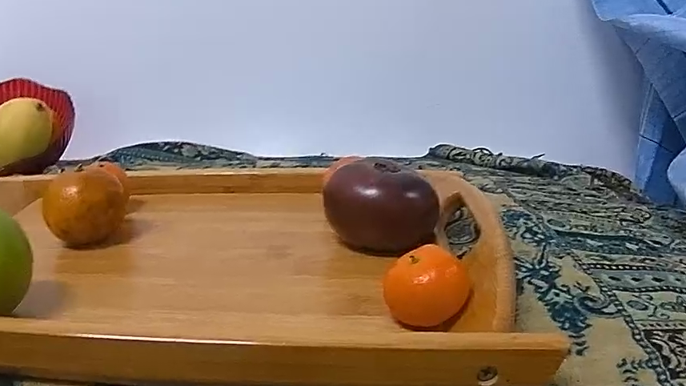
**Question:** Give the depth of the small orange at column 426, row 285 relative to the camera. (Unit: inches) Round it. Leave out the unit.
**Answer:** 9

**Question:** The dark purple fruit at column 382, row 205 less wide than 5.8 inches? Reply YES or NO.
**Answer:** YES

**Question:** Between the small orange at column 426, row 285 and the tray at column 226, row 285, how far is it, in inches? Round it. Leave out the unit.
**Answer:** 4

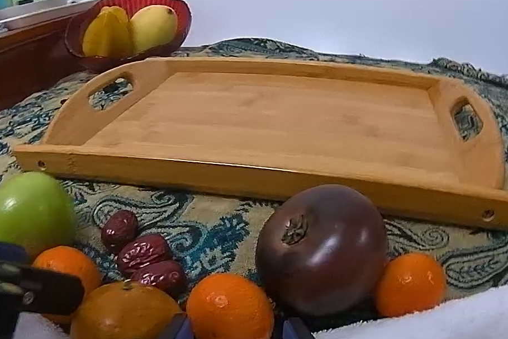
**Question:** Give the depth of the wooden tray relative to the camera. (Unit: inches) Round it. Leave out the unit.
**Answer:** 13

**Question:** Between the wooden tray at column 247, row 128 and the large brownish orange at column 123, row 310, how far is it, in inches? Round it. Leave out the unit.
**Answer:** 8

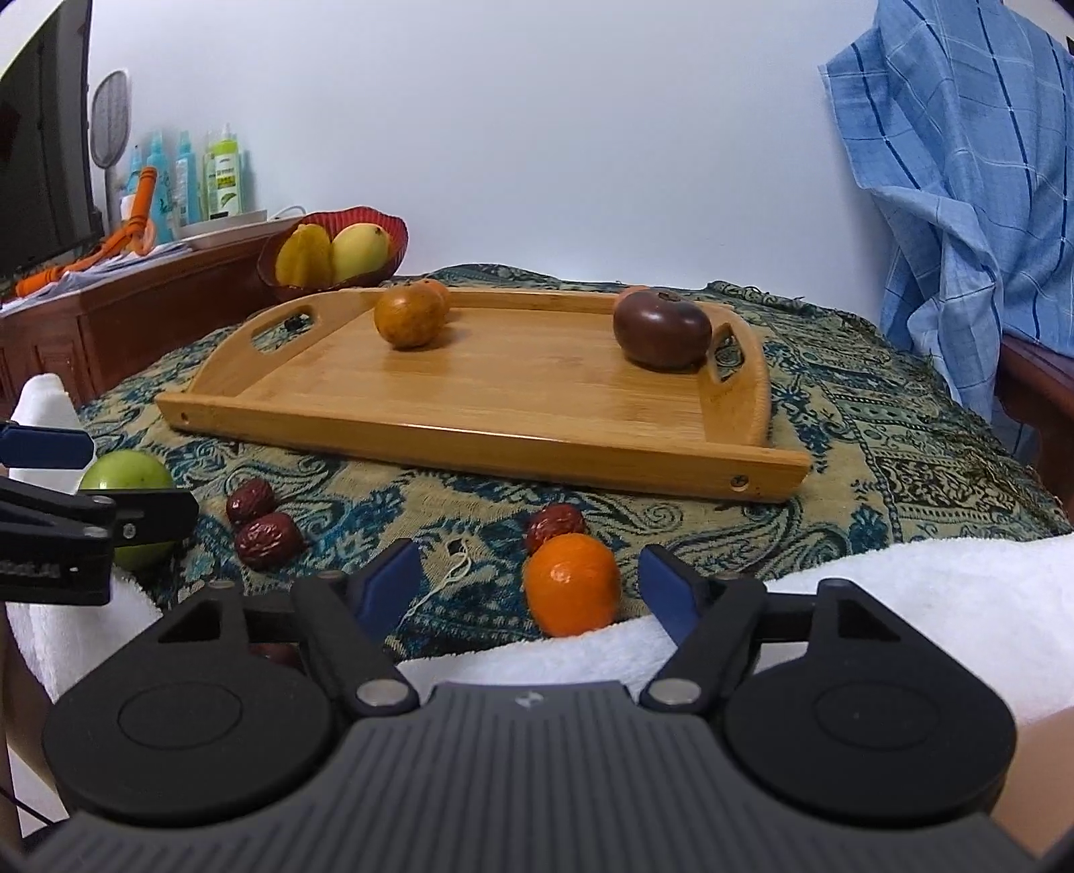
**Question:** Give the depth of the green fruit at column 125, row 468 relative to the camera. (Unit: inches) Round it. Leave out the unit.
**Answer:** 7

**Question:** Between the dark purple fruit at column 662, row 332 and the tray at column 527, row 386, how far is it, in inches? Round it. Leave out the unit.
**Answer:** 4

